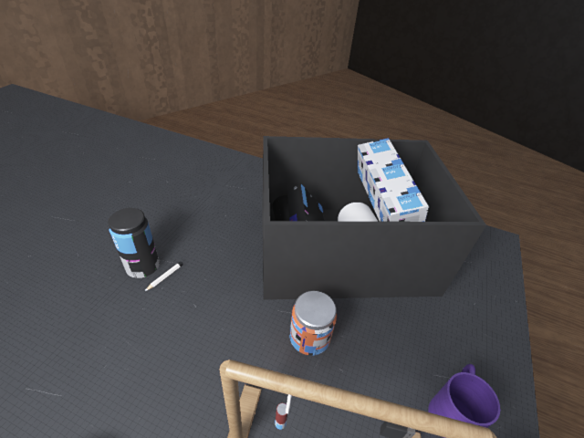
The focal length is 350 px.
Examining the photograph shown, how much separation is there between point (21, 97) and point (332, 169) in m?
1.285

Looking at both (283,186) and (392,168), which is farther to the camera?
(283,186)

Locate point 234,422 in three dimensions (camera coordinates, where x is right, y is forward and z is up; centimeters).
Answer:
(-7.7, 46.2, -27.2)

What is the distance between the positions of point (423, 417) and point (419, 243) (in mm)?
358

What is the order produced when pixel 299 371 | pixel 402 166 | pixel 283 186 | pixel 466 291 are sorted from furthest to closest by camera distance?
pixel 283 186 > pixel 466 291 > pixel 402 166 > pixel 299 371

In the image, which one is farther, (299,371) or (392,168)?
(392,168)

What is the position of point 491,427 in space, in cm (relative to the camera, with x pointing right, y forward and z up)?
(33.5, 58.2, -35.0)

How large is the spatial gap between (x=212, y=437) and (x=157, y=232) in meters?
0.490

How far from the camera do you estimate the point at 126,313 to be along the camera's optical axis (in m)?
0.691

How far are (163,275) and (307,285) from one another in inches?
12.40

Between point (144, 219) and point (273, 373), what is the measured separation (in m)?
0.453

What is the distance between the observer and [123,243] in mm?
675

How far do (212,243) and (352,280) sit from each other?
353mm

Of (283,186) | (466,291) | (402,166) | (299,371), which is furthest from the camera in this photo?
(283,186)

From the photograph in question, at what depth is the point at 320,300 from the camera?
62.1 centimetres

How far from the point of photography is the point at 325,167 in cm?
86.9

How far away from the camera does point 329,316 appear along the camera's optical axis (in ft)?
1.966

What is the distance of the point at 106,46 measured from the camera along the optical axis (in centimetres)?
240.2

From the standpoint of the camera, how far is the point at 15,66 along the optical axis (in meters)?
2.149

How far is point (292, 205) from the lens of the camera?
761 millimetres

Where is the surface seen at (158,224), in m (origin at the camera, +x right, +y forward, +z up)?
(-0.339, 0.879, -0.015)

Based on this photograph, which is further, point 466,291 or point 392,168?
point 466,291

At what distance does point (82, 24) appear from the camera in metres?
2.246
